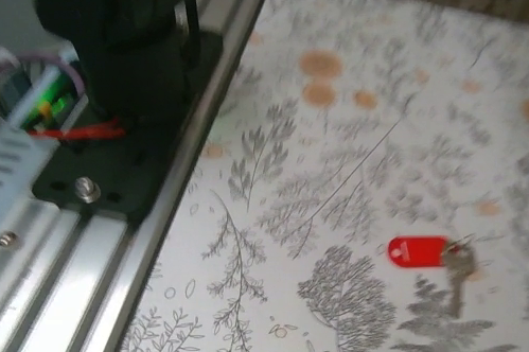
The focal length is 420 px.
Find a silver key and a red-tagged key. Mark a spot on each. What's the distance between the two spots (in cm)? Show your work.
Silver key: at (459, 261), depth ≈ 27.3 cm
Red-tagged key: at (407, 250), depth ≈ 27.0 cm
Gap across the image ≈ 3.6 cm
Depth gap = 27.3 - 27.0 = 0.3 cm
Total distance = √(gap across the image² + depth gap²) = √(3.6² + 0.3²) = 3.6 cm
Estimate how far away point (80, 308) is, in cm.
22.4
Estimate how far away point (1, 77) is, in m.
0.298
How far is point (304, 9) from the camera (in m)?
0.407
